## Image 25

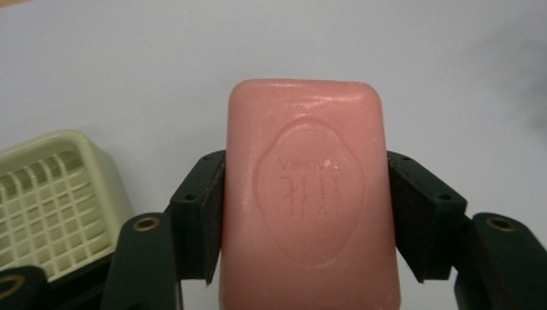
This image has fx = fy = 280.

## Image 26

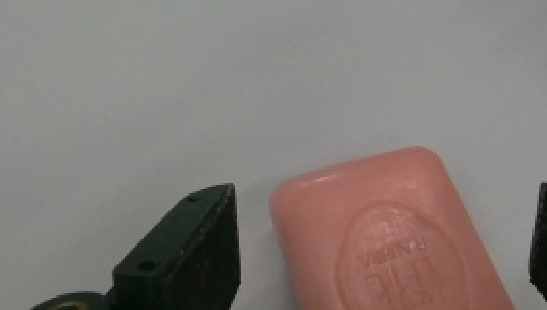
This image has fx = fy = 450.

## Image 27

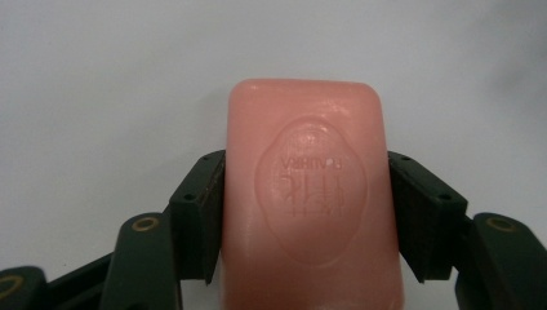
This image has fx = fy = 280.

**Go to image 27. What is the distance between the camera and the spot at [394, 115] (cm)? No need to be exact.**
About 12 cm.

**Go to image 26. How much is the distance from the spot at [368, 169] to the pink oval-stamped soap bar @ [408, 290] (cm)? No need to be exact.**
About 4 cm.

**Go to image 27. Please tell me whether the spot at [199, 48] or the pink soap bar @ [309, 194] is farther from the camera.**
The spot at [199, 48].

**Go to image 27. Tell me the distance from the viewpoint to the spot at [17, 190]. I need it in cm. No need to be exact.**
About 10 cm.

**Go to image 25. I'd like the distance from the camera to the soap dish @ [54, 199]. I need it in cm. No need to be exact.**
About 17 cm.

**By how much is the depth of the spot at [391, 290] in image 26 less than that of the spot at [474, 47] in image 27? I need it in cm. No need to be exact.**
3 cm.

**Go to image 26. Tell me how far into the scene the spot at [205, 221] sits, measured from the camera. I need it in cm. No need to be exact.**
About 9 cm.

